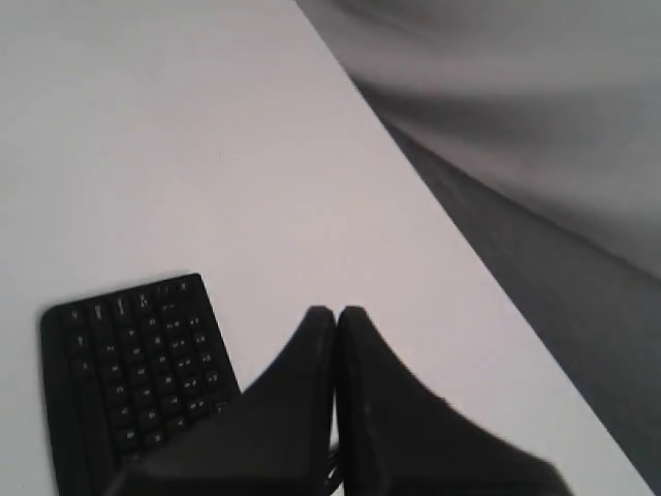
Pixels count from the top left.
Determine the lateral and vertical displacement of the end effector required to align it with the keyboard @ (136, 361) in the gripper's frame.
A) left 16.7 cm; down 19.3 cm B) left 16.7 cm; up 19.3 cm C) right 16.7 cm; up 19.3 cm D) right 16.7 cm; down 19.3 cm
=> A)
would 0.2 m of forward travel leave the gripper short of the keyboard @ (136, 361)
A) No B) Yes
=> B)
